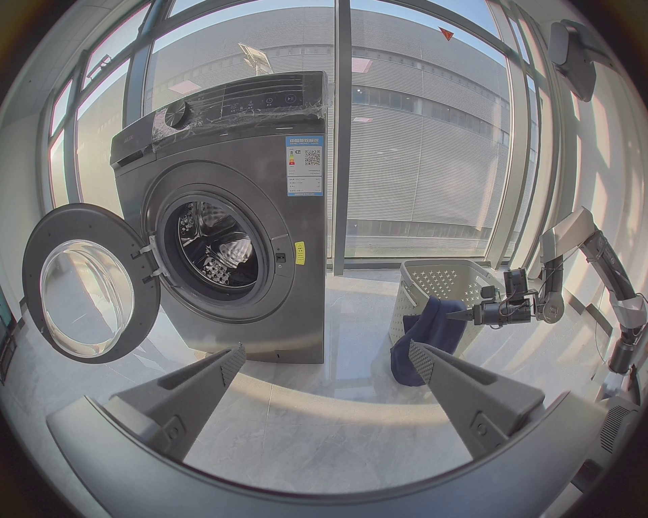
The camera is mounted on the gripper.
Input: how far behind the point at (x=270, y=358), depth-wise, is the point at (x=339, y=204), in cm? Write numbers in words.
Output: Thirty-seven centimetres
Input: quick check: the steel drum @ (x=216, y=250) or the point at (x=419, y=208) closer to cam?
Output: The steel drum @ (x=216, y=250)
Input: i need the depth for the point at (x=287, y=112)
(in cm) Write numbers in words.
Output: Twenty-four centimetres
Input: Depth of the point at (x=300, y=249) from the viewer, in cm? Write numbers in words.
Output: Thirty-seven centimetres
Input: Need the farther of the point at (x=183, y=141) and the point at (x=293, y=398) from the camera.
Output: The point at (x=293, y=398)
